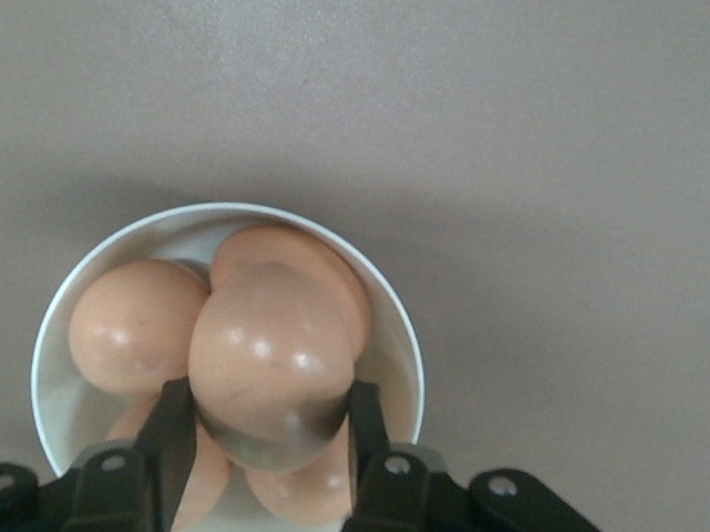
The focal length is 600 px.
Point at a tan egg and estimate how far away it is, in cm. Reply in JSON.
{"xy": [134, 316], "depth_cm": 17.4}
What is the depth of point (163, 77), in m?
0.21
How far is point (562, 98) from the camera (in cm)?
21.3
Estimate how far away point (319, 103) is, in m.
0.21
